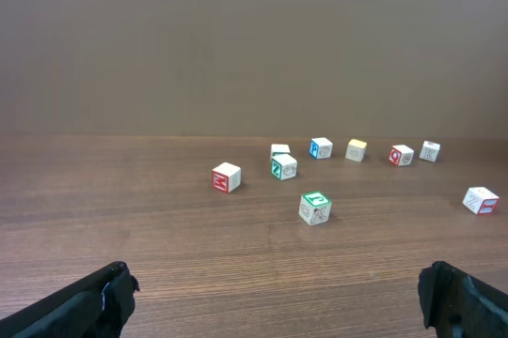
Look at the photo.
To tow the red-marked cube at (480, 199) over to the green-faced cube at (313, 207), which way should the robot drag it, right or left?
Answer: left
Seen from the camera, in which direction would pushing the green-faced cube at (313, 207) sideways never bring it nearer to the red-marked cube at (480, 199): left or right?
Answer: left
